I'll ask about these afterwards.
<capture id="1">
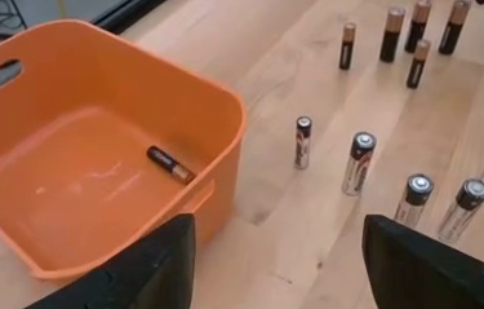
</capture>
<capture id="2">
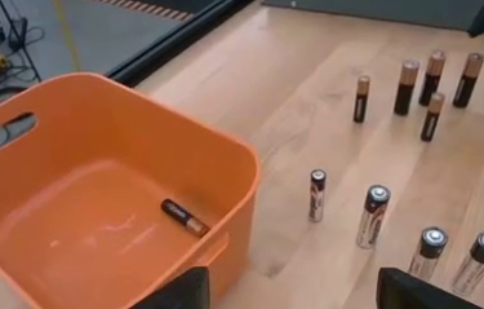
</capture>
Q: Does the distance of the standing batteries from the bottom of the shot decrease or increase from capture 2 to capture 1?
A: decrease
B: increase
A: B
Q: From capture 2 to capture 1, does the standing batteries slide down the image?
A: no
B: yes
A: A
